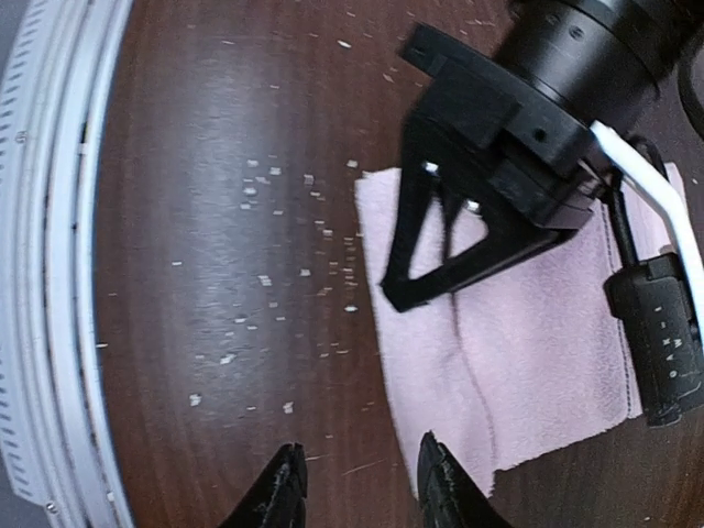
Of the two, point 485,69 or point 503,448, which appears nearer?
point 485,69

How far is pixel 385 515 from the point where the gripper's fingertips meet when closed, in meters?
0.130

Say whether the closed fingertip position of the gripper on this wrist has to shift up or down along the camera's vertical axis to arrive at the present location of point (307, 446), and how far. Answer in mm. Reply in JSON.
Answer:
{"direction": "down", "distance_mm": 45}

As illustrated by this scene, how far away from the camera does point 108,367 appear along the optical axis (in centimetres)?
18.3

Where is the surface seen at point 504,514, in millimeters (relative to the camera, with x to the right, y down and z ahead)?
(91, 157, 183)

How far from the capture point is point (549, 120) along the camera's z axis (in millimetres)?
74

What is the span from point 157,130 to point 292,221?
0.334ft

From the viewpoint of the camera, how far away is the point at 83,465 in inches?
7.06

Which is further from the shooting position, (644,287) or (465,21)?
(465,21)

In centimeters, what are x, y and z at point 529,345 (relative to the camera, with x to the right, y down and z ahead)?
(8.8, 4.3, 17.3)

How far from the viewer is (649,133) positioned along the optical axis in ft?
0.634

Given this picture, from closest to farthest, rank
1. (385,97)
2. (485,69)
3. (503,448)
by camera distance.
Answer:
(485,69) → (503,448) → (385,97)

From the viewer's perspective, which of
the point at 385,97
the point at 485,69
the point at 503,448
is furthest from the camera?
the point at 385,97

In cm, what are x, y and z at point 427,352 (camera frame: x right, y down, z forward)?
(3.2, 4.1, 16.5)

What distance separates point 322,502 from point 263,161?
19.3cm

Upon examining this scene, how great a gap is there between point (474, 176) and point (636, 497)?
0.274 meters

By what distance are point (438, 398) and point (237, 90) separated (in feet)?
0.641

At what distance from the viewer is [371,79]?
0.191 meters

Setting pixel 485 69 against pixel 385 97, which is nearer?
pixel 485 69

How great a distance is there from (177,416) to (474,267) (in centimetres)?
17.7

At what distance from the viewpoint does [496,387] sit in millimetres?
171

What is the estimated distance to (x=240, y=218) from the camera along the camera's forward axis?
0.188m

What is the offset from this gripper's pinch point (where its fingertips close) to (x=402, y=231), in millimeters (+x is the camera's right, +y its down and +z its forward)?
(16, -66, 54)

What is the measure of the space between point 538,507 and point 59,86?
436 mm

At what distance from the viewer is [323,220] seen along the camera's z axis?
0.188 m

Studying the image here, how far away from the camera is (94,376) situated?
0.183m

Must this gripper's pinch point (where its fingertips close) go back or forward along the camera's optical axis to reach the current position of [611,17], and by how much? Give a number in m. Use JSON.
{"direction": "back", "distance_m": 0.018}
